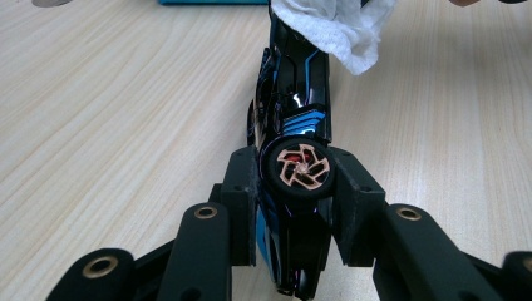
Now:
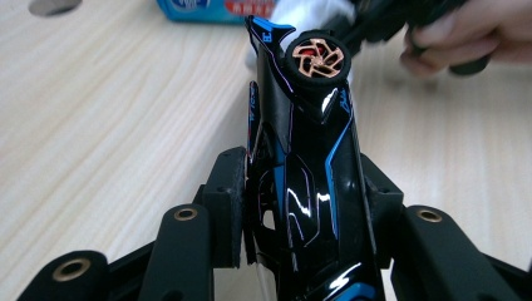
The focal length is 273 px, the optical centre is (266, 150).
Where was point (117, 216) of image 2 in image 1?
[91, 172]
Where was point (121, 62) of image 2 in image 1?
[111, 40]
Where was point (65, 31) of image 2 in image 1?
[63, 17]
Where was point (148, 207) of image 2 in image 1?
[122, 164]
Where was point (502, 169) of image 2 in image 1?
[499, 125]
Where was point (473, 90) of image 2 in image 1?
[468, 52]
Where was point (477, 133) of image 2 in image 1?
[471, 91]
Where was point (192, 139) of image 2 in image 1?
[172, 104]
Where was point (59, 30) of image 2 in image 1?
[58, 17]
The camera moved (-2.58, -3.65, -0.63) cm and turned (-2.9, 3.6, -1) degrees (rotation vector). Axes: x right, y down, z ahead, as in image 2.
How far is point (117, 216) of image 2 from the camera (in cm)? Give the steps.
Same point in image 1: (91, 172)
Lens distortion: small
Corrected for the turn = (91, 172) rotated by (2.9, -3.6, 1) degrees = (66, 155)
Disparity in y = 155 - 216 = -61 px
Pixels from centre = 155 - 150 = 5 px
Depth = (focal length × move down - pixels from centre × move ahead) / disparity = (273 × (-3.65) - 5 × (-0.63)) / (-61) = (-996.45 - (-3.15)) / (-61) = -993.3 / (-61) = 16.3 cm
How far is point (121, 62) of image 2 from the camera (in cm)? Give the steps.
Same point in image 1: (111, 40)
Lens distortion: small
Corrected for the turn = (111, 40) rotated by (2.9, -3.6, 1) degrees = (86, 16)
Disparity in y = 16 - 62 = -46 px
Pixels from centre = 16 - 150 = -134 px
Depth = (focal length × move down - pixels from centre × move ahead) / disparity = (273 × (-3.65) - (-134) × (-0.63)) / (-46) = (-996.45 - 84.42) / (-46) = -1080.87 / (-46) = 23.5 cm
